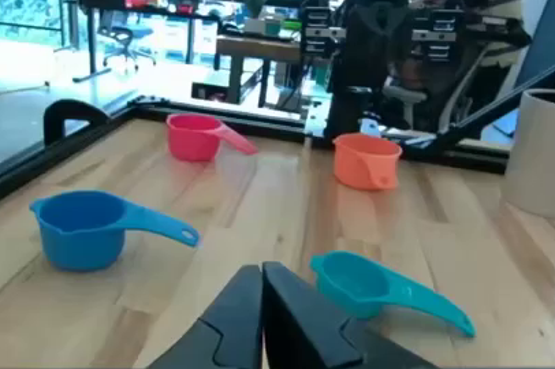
how far is the blue handle at <146, 220> off the gripper centerline, left or right, in centimetres? 7.2 cm left
Align with the blue measuring cup at <85, 243>: left or right? left
How far ahead of the fingertips is the blue handle at <146, 220>, measured along the gripper's pointing direction, in centimetres? ~25.4 cm
How far forward until the jaws are level with the blue measuring cup at <85, 243>, in centimetres? ~23.4 cm
